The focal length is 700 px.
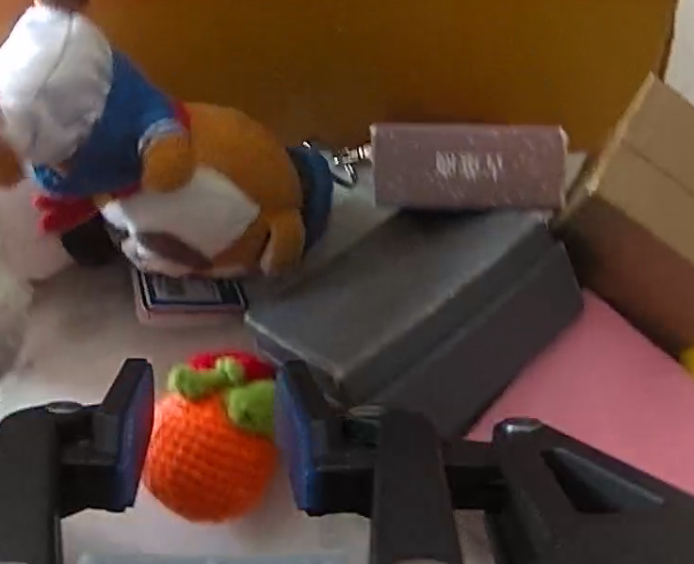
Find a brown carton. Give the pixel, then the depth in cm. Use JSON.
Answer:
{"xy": [689, 216], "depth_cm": 17.2}

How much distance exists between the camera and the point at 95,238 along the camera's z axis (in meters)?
0.248

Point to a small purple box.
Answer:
(464, 162)

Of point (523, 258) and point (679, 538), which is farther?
point (523, 258)

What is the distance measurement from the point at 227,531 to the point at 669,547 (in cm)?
15.5

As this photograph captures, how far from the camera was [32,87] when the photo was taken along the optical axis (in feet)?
0.518

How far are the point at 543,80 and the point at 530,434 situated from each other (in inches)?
7.04

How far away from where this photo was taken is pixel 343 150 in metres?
0.277

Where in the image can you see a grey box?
[416, 310]

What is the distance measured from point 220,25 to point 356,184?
0.078 metres

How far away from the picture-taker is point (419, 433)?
0.093 m

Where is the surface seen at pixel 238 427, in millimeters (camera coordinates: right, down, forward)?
(-27, 37, 176)

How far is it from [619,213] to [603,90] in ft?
0.286

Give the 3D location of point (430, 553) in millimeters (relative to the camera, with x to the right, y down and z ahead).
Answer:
(9, 27, 67)

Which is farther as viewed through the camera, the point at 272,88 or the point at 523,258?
the point at 272,88

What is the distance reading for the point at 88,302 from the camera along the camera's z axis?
0.818 feet

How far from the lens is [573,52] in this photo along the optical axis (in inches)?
9.00

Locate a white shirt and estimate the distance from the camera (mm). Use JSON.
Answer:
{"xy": [49, 72], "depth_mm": 159}

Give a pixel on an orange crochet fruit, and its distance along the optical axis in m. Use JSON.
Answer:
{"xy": [210, 468], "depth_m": 0.173}

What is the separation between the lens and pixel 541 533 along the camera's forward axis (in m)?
0.072

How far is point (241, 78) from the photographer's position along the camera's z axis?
0.250m
